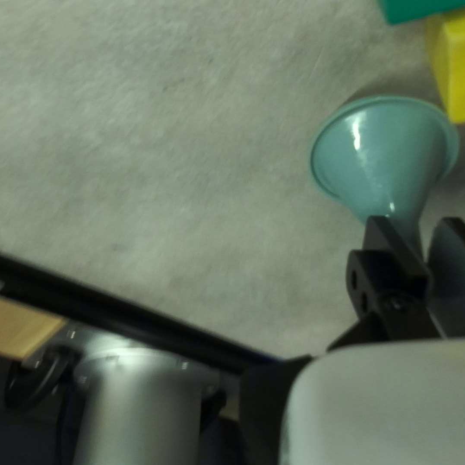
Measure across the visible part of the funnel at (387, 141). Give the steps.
Real span ≈ 4.5 cm
Opposite edges: (359, 219), (404, 97)
Span in the image = √((404 - 359)² + (219 - 97)²) = 130 px
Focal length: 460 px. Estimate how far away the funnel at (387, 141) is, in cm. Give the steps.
Distance = focal length · real span / span in the image = 460 · 4.5 / 130 = 15.9 cm
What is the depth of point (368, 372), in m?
0.076
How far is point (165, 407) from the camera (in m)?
0.352
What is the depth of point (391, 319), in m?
0.109
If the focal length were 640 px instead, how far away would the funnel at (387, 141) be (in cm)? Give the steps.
Distance = focal length · real span / span in the image = 640 · 4.5 / 130 = 22.2 cm
